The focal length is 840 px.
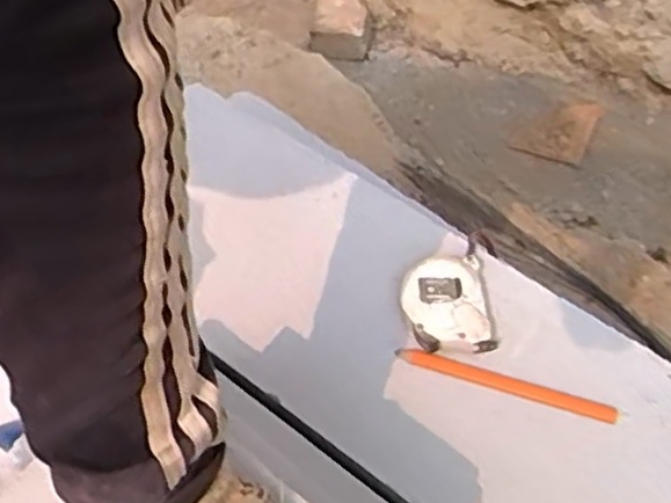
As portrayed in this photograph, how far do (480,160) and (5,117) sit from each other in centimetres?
135.6

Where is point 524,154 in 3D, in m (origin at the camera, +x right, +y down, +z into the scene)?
(0.345, -0.177, 1.546)

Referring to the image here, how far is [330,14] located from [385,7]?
13.7 centimetres

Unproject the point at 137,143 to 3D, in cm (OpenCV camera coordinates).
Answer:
(-5.6, -3.0, 23.7)

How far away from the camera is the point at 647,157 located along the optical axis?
1585mm

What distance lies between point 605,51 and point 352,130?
25.54 inches

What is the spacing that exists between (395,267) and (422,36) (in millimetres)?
1077

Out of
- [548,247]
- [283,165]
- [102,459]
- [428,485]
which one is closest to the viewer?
[102,459]

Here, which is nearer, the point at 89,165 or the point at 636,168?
the point at 89,165

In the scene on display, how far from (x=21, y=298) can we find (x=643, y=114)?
151.0 cm

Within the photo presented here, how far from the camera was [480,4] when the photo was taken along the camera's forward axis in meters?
1.617

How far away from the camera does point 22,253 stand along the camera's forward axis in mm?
248

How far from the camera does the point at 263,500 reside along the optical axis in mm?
397

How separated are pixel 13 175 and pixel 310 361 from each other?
46.1 centimetres

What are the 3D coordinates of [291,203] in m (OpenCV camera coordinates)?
(-0.039, -0.042, 0.740)

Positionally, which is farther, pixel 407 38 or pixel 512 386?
pixel 407 38

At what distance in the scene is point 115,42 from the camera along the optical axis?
0.714ft

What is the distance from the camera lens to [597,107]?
160.2 cm

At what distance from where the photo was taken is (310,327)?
0.687m

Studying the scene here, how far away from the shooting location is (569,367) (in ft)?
2.113

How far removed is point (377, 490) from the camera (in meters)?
0.624

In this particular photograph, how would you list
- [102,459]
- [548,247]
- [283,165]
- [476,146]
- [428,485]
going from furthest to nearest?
[476,146] → [548,247] → [283,165] → [428,485] → [102,459]
